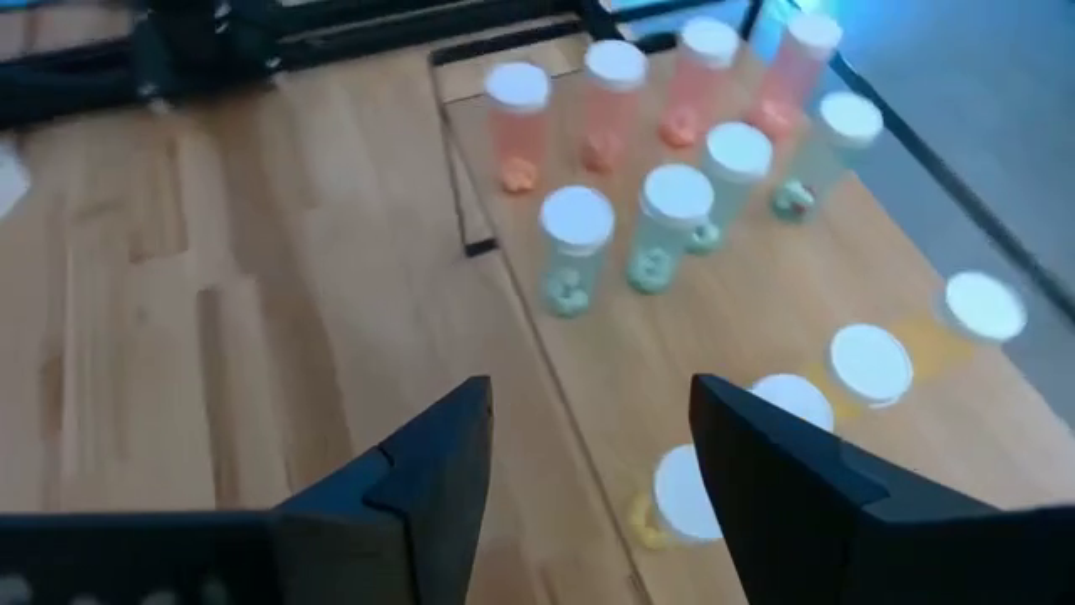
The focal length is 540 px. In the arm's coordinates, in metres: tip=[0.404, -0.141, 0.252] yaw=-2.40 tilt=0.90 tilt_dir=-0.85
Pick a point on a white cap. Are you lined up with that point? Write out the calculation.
White cap: at (576, 209)
Where the gripper would land if it went straight down: (556, 549)
Gap right in the image ≈ 0.002 m
Gap up in the image ≈ 0.091 m
Image right, in the arm's axes = (cos(yaw), sin(yaw)) = (cos(-2.40), sin(-2.40)) = (-0.737, -0.675)
Image up, in the arm's axes = (-sin(yaw), cos(yaw)) = (0.675, -0.737)
Move = gap right × image right + gap up × image up = 0.002 × (-0.737, -0.675) + 0.091 × (0.675, -0.737) = (0.060, -0.068) m
New position = tip + move = (0.404, -0.141) + (0.060, -0.068) = (0.464, -0.209) m
Length of the move = √(0.060² + (-0.068)²) = 0.091 m
Lined up (within 0.02 m)? 0.091 ≥ 0.02, so no
